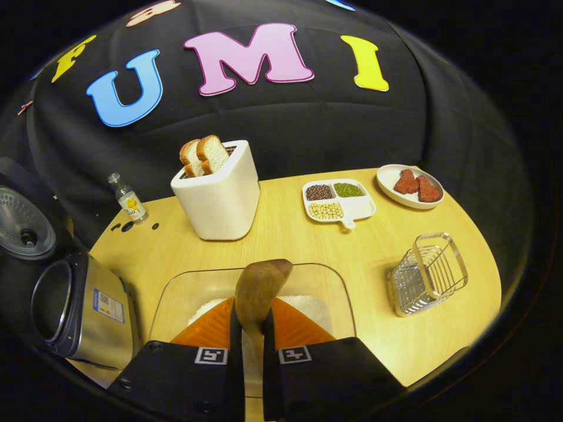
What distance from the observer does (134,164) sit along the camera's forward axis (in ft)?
1.62

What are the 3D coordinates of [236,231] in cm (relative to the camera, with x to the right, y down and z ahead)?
(-9.1, 4.8, 36.8)

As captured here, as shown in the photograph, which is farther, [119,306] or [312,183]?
[312,183]

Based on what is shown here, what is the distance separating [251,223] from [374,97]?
68.3 centimetres

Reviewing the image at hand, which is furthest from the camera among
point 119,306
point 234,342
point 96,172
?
point 96,172

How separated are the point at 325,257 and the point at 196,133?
532 mm

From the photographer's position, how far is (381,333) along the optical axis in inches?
7.34

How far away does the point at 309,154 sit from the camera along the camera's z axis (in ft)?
2.08

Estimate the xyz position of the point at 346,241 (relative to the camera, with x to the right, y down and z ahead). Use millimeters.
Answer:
(127, 64, 344)

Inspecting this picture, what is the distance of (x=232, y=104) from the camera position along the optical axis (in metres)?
0.47

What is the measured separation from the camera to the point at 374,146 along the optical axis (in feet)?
2.16

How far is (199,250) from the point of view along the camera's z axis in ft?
1.22

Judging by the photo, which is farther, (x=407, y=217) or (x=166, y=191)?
(x=166, y=191)

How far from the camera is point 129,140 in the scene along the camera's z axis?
17.11 inches

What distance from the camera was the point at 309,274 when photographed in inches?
11.44

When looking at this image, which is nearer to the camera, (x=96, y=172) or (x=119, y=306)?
(x=119, y=306)

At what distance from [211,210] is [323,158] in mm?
486

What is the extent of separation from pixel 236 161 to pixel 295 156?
1.102ft

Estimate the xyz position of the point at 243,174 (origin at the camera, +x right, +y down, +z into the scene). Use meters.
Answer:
(-0.076, -0.085, 0.375)

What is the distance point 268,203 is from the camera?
0.48m

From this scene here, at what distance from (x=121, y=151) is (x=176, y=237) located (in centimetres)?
43.3

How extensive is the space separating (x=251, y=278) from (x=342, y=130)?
66.5 cm

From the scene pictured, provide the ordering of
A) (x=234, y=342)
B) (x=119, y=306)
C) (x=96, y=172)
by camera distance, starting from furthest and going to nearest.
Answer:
(x=96, y=172) > (x=119, y=306) > (x=234, y=342)
